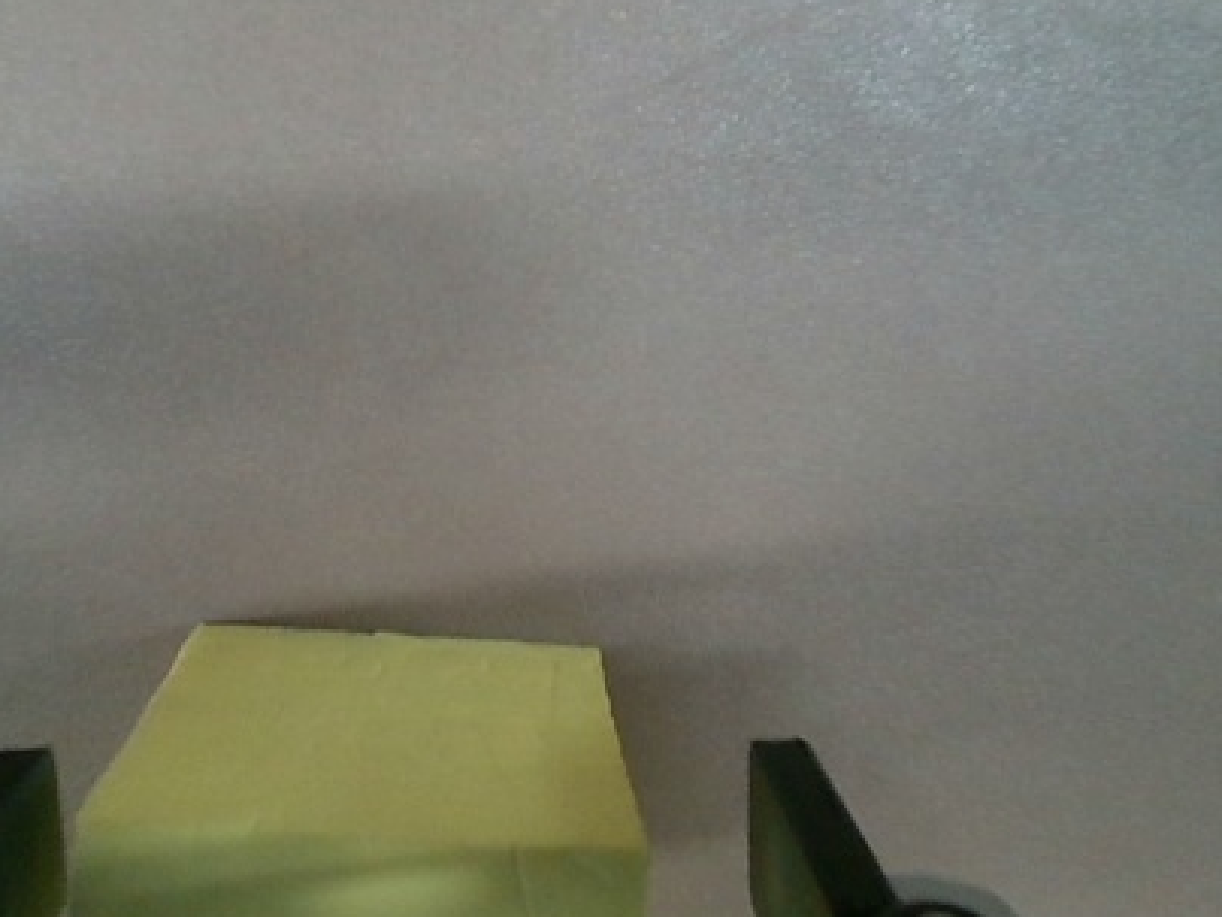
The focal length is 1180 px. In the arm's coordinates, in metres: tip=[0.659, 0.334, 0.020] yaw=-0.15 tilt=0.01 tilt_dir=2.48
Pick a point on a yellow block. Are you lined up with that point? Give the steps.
Yellow block: at (352, 839)
Going straight down, the gripper lands at: (407, 754)
Offset right in the picture ≈ -0.004 m
Offset up in the picture ≈ 0.007 m, after correcting for the viewing angle (in raw pixels, the point is below the landing spot)
Picture right, in the arm's axes = (cos(yaw), sin(yaw)) = (cos(-0.15), sin(-0.15)) = (0.989, -0.149)
Picture up, in the arm's axes = (-sin(yaw), cos(yaw)) = (0.149, 0.989)
Move = offset right × picture right + offset up × picture up = -0.004 × (0.989, -0.149) + 0.007 × (0.149, 0.989) = (-0.003, 0.008) m
Goal = tip + move = (0.659, 0.334) + (-0.003, 0.008) = (0.656, 0.342) m
Distance to move = √((-0.003)² + 0.008²) = 0.009 m
Lined up (within 0.02 m)? 0.009 < 0.02, so yes
